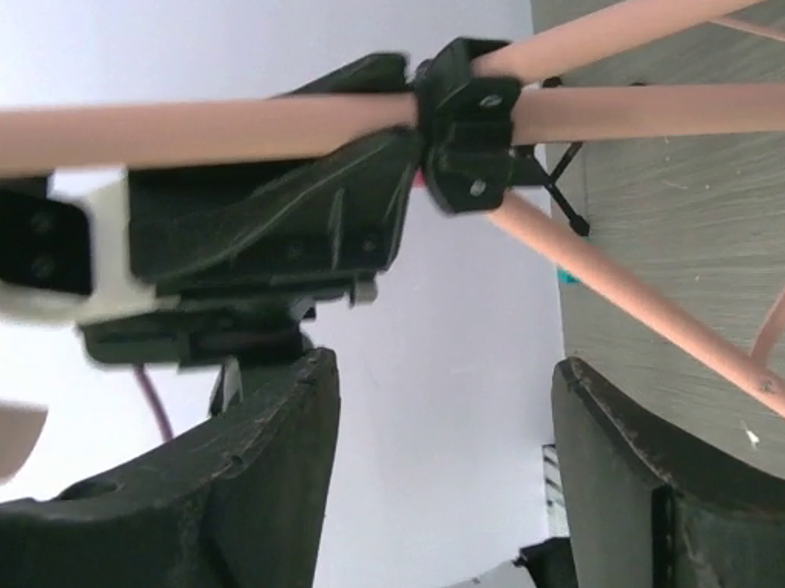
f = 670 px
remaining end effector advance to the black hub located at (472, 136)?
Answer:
8.9 cm
